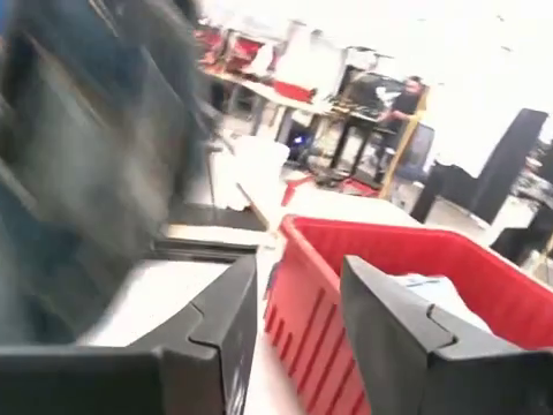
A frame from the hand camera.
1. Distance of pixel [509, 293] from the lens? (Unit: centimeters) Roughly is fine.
69 centimeters
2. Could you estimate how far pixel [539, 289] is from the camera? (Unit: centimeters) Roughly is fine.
65 centimeters
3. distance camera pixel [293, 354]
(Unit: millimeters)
572 millimeters
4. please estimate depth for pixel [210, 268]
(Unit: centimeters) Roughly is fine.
79 centimeters
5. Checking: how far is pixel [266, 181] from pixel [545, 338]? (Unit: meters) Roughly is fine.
0.97 meters
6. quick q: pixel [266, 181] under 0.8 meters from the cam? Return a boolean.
false
